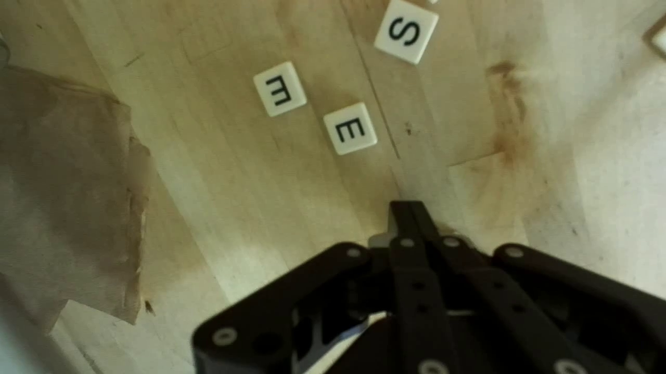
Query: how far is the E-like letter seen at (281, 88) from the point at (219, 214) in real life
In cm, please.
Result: 7.9 cm
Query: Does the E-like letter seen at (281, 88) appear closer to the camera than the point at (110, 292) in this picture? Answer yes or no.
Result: yes
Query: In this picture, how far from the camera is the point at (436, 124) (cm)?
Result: 15.8 cm
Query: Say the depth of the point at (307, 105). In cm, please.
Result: 16.7 cm
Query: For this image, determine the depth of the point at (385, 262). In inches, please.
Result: 4.9 in
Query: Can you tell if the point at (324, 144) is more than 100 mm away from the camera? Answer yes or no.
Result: yes
